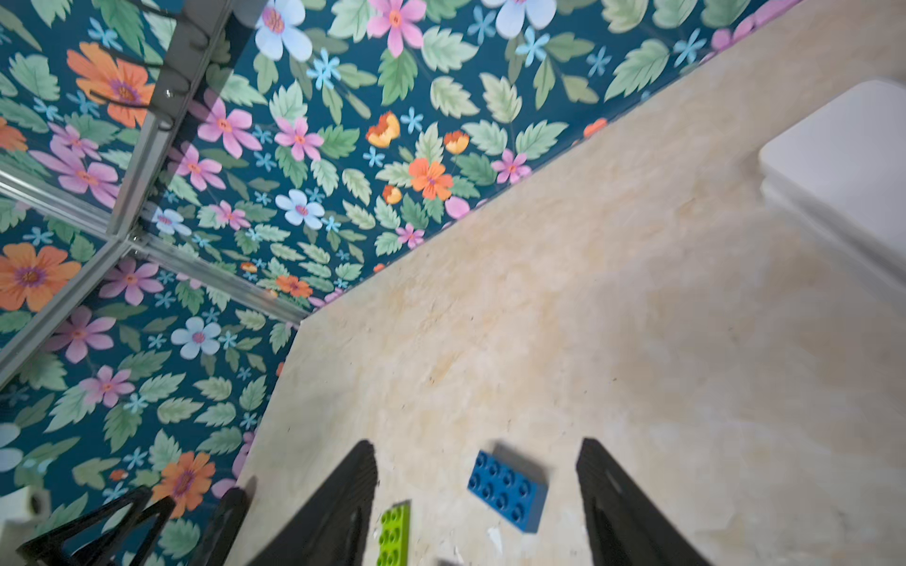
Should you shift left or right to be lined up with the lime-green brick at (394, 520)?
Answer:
Left
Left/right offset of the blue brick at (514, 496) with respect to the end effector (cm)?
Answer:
Right: 3.6cm
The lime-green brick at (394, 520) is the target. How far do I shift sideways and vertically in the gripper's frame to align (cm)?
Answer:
Left: 7.6cm / down: 26.4cm
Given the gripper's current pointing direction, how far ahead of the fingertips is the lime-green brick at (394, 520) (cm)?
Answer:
12.2cm
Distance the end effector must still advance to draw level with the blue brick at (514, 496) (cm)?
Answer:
8.8cm
